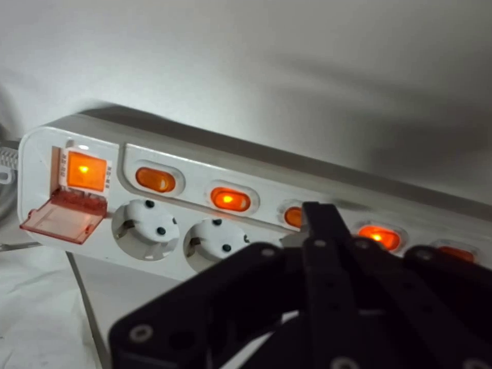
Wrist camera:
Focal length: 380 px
The true width of the square main switch is 22 millimeters.
From the look of it, the square main switch is 209 millimeters from the camera.
